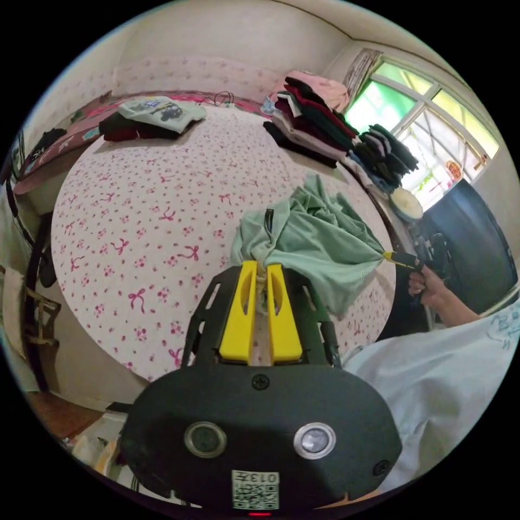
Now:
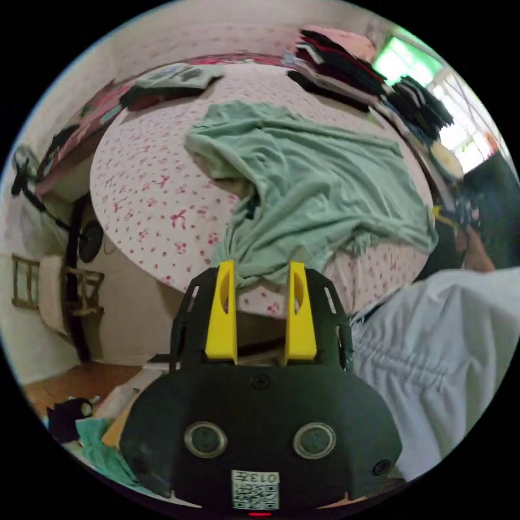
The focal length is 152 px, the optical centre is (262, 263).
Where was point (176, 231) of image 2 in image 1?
[135, 312]
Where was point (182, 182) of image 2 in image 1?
[143, 251]
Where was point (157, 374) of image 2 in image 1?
[118, 426]
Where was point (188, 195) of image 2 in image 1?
[147, 270]
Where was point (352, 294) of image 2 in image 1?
hidden
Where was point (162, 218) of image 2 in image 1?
[119, 293]
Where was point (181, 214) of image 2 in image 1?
[139, 293]
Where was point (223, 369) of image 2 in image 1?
on the gripper
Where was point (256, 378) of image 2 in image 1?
on the gripper
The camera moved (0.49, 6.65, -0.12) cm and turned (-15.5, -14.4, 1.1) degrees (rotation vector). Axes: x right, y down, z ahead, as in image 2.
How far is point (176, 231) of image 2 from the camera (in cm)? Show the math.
Match in image 1: (135, 312)
Lens distortion: too large to triangulate
Depth by eye ~ 20.2 cm
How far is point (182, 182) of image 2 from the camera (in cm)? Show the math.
Match in image 1: (143, 251)
Lens distortion: too large to triangulate
Depth by eye ~ 21.6 cm
